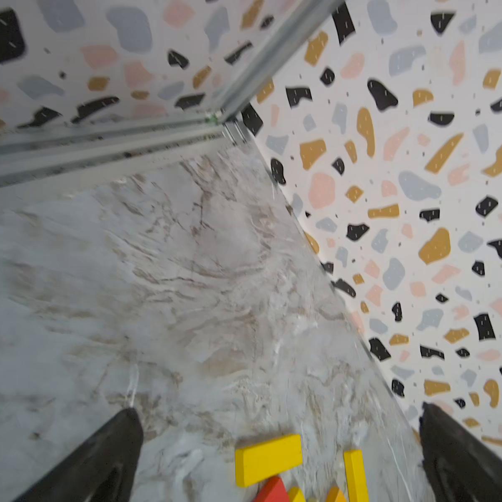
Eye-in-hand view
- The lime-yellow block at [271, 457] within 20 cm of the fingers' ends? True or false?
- false
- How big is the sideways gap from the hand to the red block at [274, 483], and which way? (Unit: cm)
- 0.5 cm to the left
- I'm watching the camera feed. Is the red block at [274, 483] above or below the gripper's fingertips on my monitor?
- below
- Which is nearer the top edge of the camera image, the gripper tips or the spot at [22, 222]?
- the spot at [22, 222]
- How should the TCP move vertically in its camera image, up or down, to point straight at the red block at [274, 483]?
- down
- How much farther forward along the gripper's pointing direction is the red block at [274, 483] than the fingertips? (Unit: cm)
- 10.6 cm
